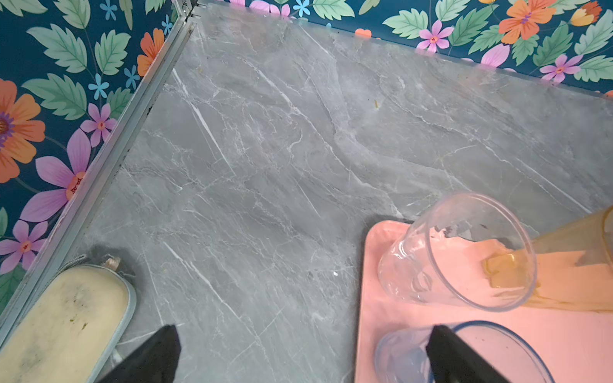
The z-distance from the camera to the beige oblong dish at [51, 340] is 22.1 cm.
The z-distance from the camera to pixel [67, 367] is 21.8 cm.
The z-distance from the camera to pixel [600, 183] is 39.9 cm.
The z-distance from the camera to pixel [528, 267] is 18.7 cm.
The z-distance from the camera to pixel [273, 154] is 36.4 cm.
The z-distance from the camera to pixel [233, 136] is 37.1 cm.
